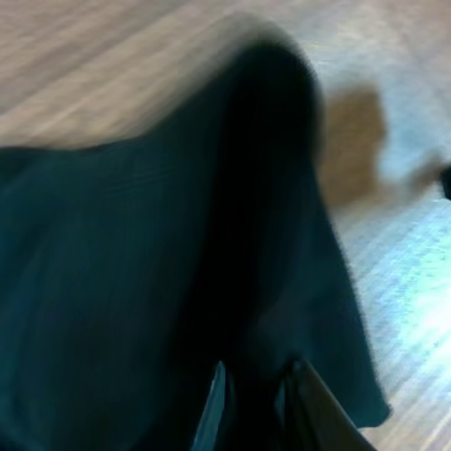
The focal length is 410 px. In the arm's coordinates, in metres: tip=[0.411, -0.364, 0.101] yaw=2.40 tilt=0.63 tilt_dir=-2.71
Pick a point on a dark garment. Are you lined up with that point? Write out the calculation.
Dark garment: at (75, 274)
Where the gripper would land if lowered straight down: (198, 321)
Gap right in the picture ~ -0.054 m
Gap up in the picture ~ 0.021 m
Picture right, in the arm's axes = (cos(yaw), sin(yaw)) = (cos(2.40), sin(2.40)) = (-0.737, 0.675)
Picture up, in the arm's axes = (-sin(yaw), cos(yaw)) = (-0.675, -0.737)
Move = gap right * picture right + gap up * picture up = -0.054 * (-0.737, 0.675) + 0.021 * (-0.675, -0.737) = (0.026, -0.052) m
Goal = tip + move = (0.411, -0.364) + (0.026, -0.052) = (0.437, -0.416) m
Distance to move = sqrt(0.026**2 + (-0.052)**2) = 0.058 m
Lined up (within 0.02 m)? 0.058 >= 0.02, so no
